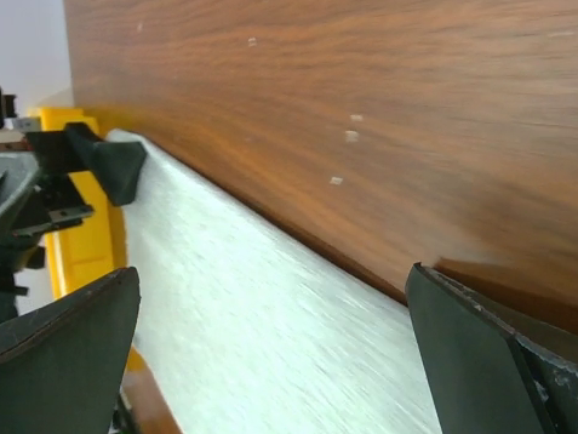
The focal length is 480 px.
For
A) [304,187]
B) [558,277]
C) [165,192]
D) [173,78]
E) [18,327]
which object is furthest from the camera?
[165,192]

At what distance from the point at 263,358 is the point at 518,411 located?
188mm

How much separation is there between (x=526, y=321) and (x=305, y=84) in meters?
0.125

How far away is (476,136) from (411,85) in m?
0.028

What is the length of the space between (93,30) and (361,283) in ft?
1.534

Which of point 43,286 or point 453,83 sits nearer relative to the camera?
point 453,83

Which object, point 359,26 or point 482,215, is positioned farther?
point 359,26

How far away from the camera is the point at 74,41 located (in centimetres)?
62.9

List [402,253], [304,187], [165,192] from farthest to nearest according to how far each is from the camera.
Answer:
[165,192] → [304,187] → [402,253]

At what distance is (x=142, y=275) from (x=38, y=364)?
0.415 metres

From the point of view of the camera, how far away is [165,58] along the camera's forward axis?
0.326m

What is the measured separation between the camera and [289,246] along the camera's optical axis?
218 millimetres

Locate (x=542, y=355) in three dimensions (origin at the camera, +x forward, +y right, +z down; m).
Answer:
(0.079, 0.042, 0.023)

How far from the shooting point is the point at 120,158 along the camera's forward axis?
0.409m

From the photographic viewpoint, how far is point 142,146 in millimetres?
392

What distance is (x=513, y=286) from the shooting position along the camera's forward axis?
124mm

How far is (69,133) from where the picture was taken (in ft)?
1.456

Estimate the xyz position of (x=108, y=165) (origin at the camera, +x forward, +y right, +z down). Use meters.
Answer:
(0.419, -0.161, -0.046)

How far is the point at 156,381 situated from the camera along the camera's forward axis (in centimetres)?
50.4

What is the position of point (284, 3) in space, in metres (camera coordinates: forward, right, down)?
(0.193, -0.002, -0.087)

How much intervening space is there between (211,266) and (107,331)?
0.186 meters

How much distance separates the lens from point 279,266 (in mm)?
227
